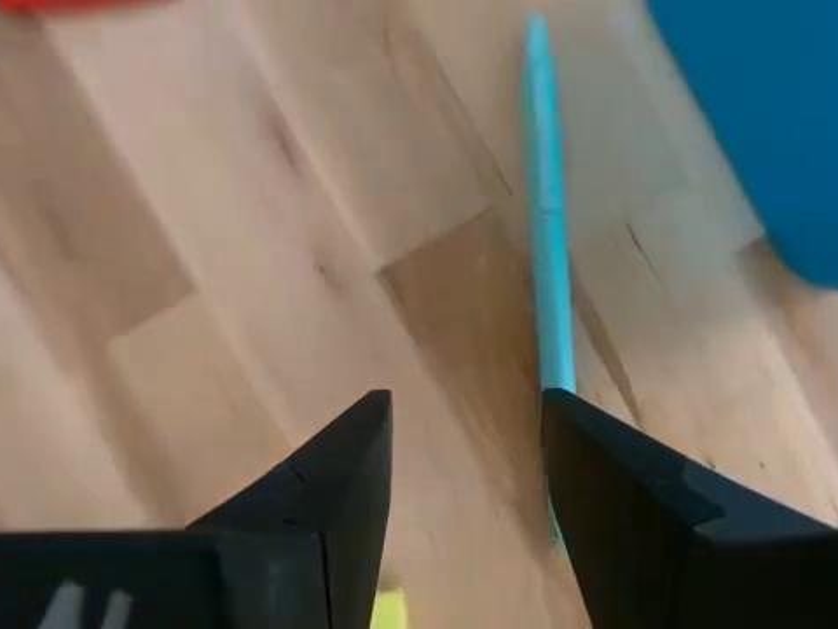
Relative to where the gripper currently aims, the slim teal pen near (547, 222) lies 1 inch to the right and 1 inch up.
The slim teal pen near (547, 222) lies ahead of the gripper tips, along the gripper axis, by 2 inches.
